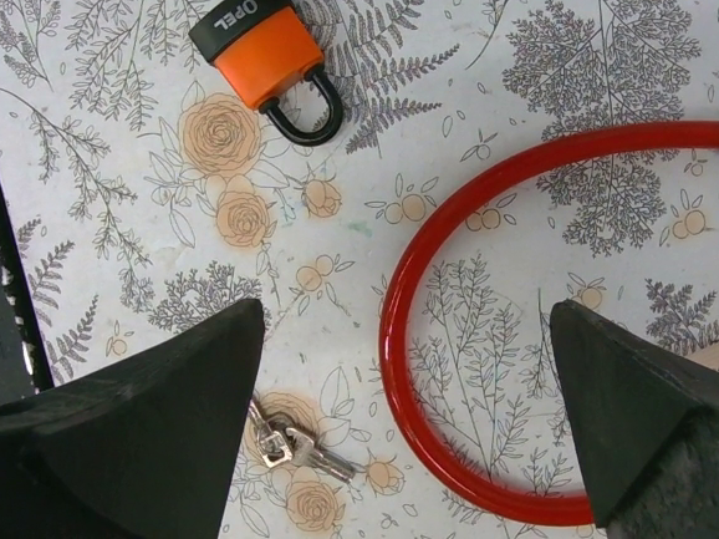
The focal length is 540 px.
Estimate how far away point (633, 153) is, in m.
0.25
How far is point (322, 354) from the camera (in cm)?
26.2
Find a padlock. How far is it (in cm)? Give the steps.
Position in the image: (251, 37)
Endpoints: (240, 96), (314, 41)
Apparent span = sqrt((314 - 240)^2 + (96 - 41)^2) = 92 px
Actual span: about 4.1 cm
Distance = focal length * actual span / apparent span = 540 * 4.1 / 92 = 24.1 cm
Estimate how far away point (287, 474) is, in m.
0.27
